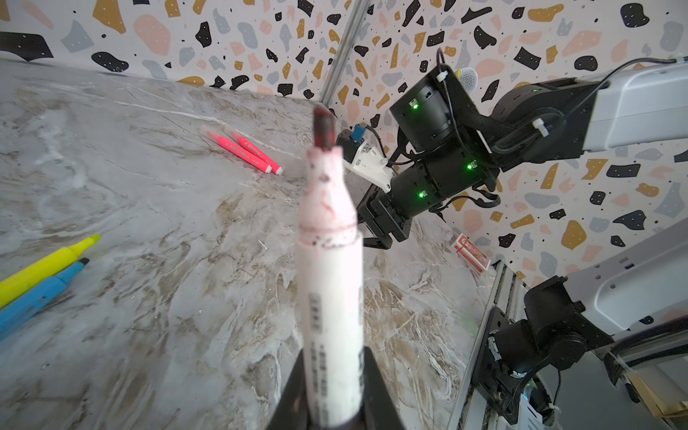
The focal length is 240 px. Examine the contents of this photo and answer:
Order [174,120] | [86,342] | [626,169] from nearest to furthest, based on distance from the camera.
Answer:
[86,342] → [174,120] → [626,169]

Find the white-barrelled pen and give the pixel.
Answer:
[331,283]

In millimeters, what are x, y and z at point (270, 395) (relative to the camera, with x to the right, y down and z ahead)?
(-67, 153, 228)

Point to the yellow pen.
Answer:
(45, 266)

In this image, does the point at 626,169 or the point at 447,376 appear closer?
the point at 447,376

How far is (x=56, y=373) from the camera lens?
0.176 m

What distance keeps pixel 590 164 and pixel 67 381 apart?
2.751ft

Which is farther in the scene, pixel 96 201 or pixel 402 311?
pixel 402 311

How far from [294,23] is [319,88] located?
0.702ft

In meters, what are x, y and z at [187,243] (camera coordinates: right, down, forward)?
(-0.180, 0.022, 0.285)

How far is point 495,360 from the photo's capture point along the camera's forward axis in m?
0.385

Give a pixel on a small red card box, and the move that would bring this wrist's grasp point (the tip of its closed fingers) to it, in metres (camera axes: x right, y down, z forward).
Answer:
(469,253), offset (0.301, 0.015, 0.467)

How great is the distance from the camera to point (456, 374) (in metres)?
0.344

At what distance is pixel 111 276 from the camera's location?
0.756ft

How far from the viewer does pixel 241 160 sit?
16.83 inches

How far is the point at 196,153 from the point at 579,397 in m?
0.772

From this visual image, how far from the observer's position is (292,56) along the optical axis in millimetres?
670

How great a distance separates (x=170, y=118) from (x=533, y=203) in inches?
31.10

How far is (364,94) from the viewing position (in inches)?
30.50

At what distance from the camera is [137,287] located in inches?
9.21
